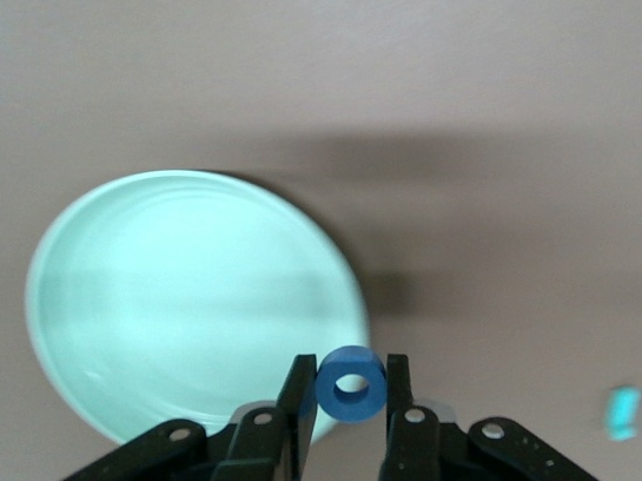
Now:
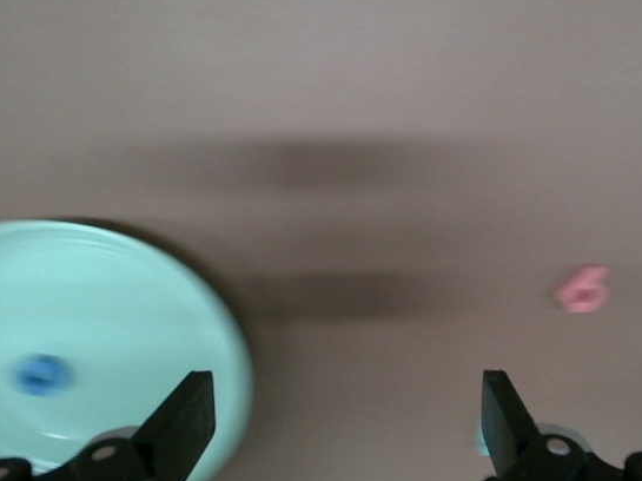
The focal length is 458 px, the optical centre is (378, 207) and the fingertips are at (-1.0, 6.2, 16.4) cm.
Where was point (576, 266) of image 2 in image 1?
out of view
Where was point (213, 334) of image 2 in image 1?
[343, 308]
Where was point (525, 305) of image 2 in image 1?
out of view
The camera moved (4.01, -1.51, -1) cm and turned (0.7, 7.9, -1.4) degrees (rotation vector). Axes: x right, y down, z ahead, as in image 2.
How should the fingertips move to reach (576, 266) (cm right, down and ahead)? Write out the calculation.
Match in image 1: out of view, so can't triangulate
Estimated depth ≈ 31.1 cm
Right of the camera ≈ 13.6 cm
Down from the camera ≈ 4.0 cm
Offset = (right, down, depth) − fingertips = (13.6, 4.0, 31.1) − (-1.0, 6.2, 16.4) = (14.6, -2.2, 14.7) cm
Would the fingertips close on that exact spot? no
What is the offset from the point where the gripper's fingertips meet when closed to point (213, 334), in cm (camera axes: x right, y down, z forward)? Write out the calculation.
Match in image 1: (343, 308)
Lens distortion: small
With the camera's turn undone = (343, 308) rotated by (-0.7, -7.9, 1.4) degrees = (276, 314)
Disparity in x = 276 − 213 = 63 px
Pixels from centre = 276 − 378 = -102 px
Depth = (focal length × move right − pixels from centre × move ahead) ÷ disparity = (458 × 4.01 − (-102) × (-1)) ÷ 63 = (1836.58 − 102) ÷ 63 = 1734.58 ÷ 63 = 27.5 cm
Right of the camera = (x − centre x) × depth ÷ focal length = (213 − 378) × 27.5 ÷ 458 = -9.9 cm
Down from the camera = (y − centre y) × depth ÷ focal length = (334 − 207) × 27.5 ÷ 458 = 7.6 cm
Offset = (right, down, depth) − fingertips = (-9.9, 7.6, 27.5) − (-1.0, 6.2, 16.4) = (-8.9, 1.4, 11.1) cm
Would the fingertips close on that exact spot? no
